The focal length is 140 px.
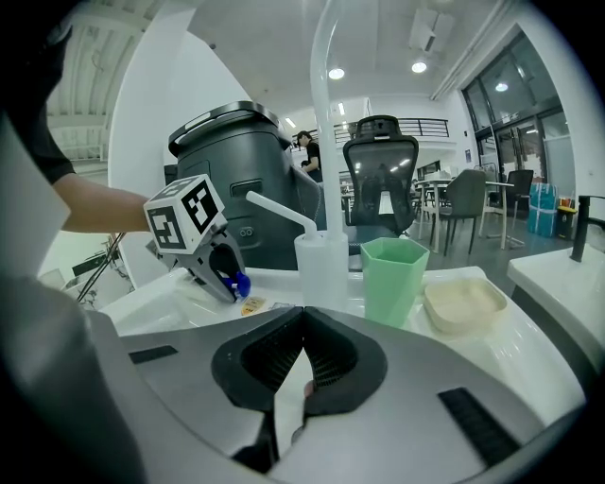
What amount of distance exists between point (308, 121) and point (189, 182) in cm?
667.8

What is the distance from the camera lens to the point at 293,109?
4656 mm

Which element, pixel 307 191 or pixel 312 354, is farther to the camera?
pixel 307 191

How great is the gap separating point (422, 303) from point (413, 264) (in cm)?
10.7

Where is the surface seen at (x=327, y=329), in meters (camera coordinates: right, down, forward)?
(0.014, 0.055, 0.076)

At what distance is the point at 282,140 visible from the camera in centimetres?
52.8

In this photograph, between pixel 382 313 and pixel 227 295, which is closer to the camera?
pixel 382 313

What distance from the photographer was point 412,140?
684mm

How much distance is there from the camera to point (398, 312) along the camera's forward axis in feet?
0.40

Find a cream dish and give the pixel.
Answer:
(463,305)

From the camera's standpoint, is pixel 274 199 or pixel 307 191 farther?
pixel 307 191

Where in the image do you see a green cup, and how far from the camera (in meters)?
(394, 279), 0.112 meters

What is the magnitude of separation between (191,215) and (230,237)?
0.367 feet

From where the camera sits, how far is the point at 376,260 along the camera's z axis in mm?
119

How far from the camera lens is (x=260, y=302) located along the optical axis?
0.733ft

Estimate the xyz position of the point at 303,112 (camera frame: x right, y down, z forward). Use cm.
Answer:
(2.2, -509.9, 470.2)

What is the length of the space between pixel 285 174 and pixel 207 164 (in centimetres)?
32.0

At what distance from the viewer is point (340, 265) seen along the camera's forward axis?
133 mm

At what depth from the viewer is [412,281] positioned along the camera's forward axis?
0.350ft
